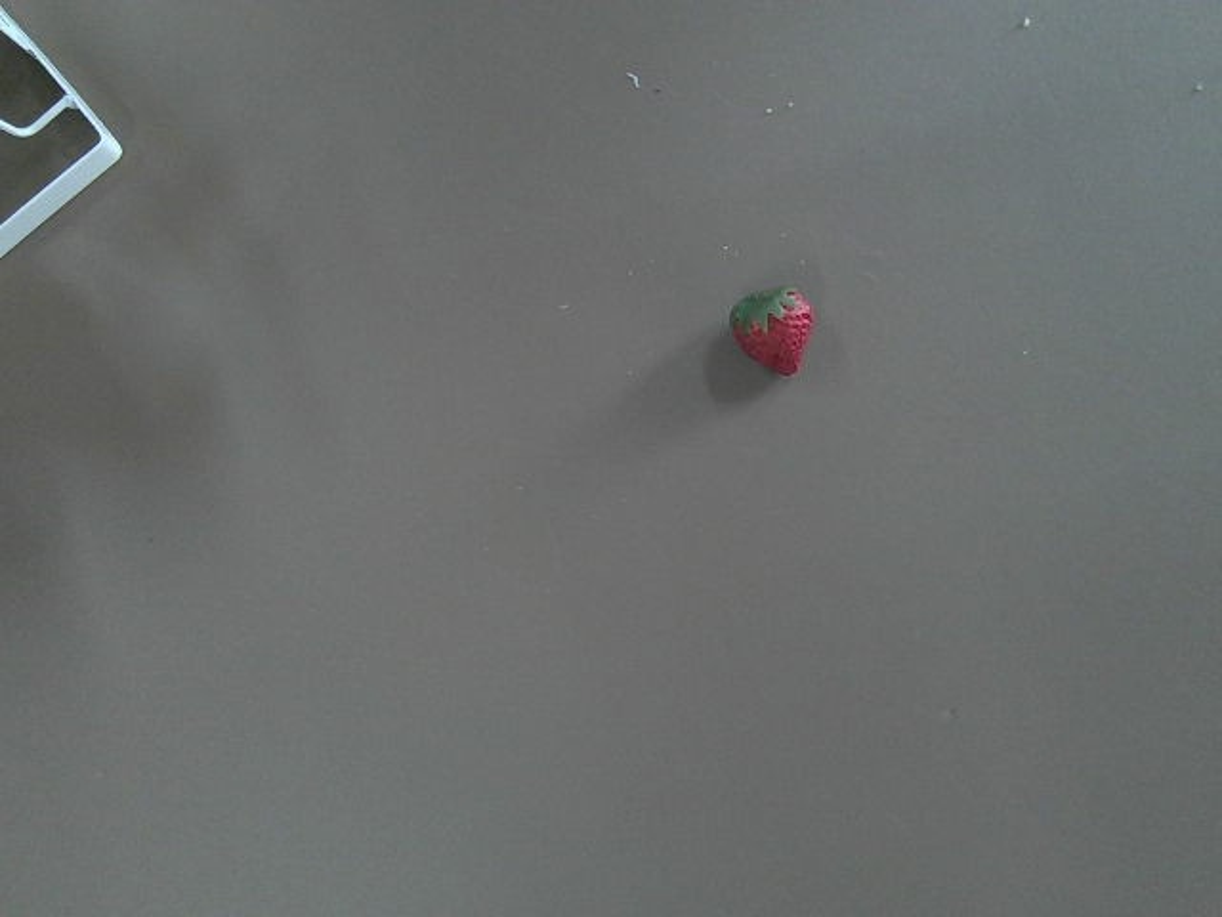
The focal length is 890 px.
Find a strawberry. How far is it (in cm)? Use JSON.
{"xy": [774, 319], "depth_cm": 35.3}
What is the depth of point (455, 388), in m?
0.378
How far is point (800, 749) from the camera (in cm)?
36.8
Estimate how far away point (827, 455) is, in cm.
37.6
